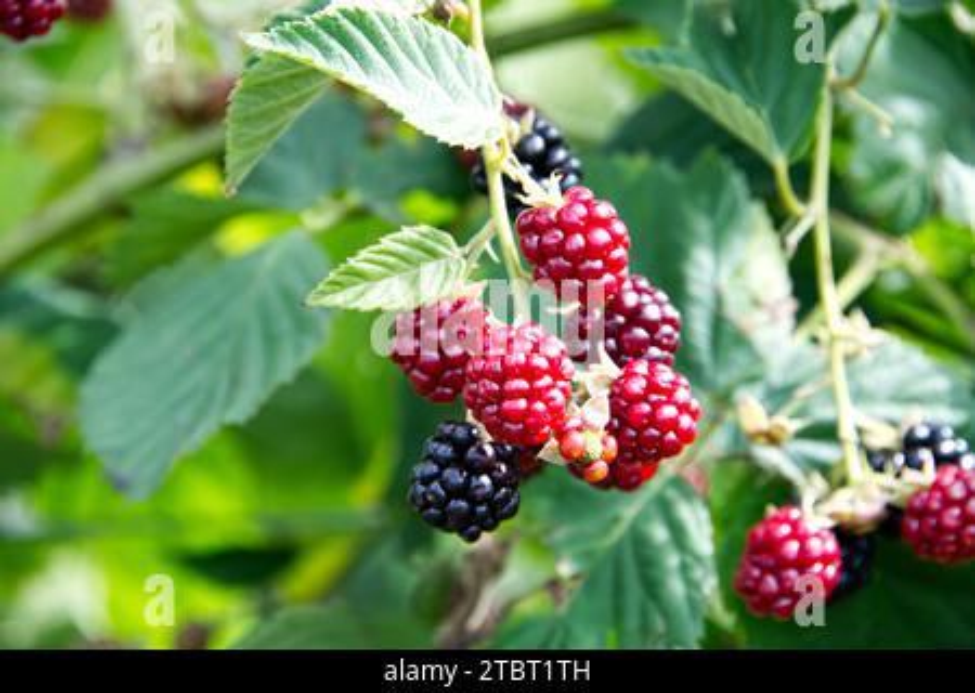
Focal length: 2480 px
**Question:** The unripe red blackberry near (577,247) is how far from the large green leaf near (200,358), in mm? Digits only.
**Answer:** 166

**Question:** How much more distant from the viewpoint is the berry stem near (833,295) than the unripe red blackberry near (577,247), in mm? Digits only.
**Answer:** 88

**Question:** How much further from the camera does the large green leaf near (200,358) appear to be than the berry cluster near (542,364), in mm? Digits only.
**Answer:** 150

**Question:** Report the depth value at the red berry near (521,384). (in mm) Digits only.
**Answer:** 394

